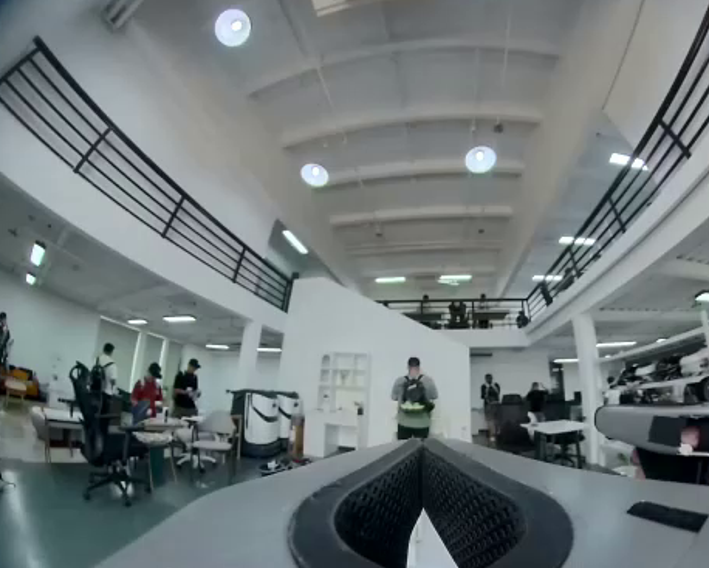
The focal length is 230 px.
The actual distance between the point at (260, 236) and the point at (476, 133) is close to 5.25m.
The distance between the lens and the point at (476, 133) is 4.52m.
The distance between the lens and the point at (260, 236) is 5.30m.
